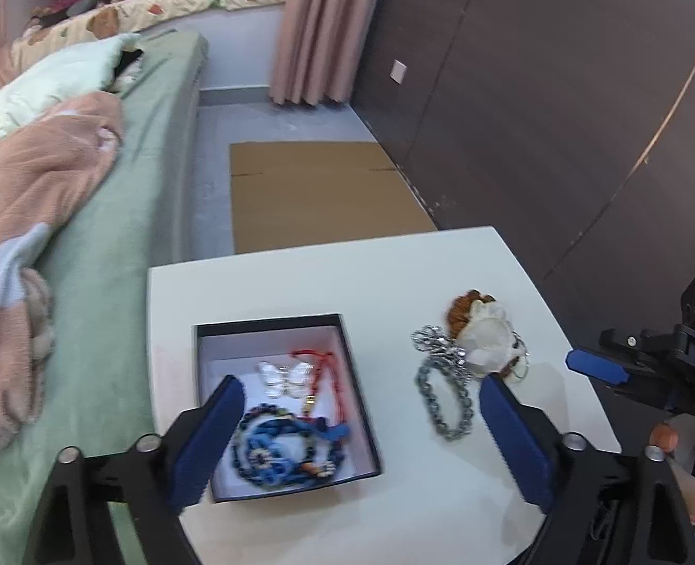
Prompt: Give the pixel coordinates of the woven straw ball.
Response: No woven straw ball in this image

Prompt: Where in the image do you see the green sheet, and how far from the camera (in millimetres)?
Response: column 115, row 269, 277 millimetres

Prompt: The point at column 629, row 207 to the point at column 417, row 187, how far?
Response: Around 828 millimetres

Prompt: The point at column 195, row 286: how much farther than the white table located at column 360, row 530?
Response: Around 97 millimetres

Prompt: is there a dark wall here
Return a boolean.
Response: True

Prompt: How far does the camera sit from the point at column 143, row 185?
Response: Around 372 millimetres

